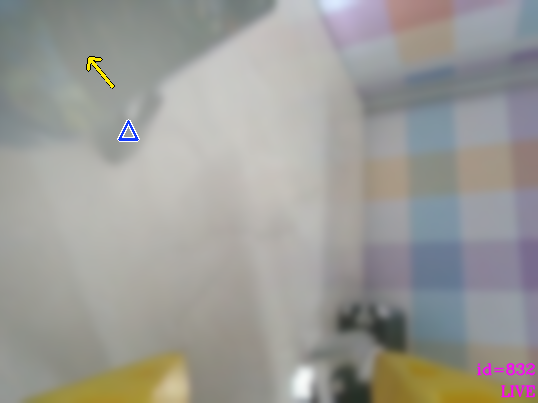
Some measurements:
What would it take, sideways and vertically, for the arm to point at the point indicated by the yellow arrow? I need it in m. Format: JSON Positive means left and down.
{"left_m": 0.047, "down_m": -0.070}
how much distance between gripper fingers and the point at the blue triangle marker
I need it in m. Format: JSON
{"estimate_m": 0.127}
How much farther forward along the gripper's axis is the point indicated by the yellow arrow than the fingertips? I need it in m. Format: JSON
{"estimate_m": 0.034}
